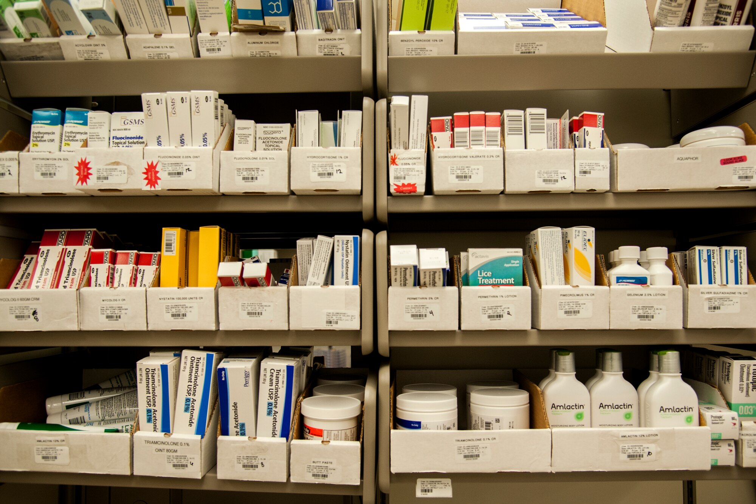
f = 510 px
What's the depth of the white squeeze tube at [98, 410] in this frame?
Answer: 0.843 meters.
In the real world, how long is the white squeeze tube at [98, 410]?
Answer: 0.150 meters.
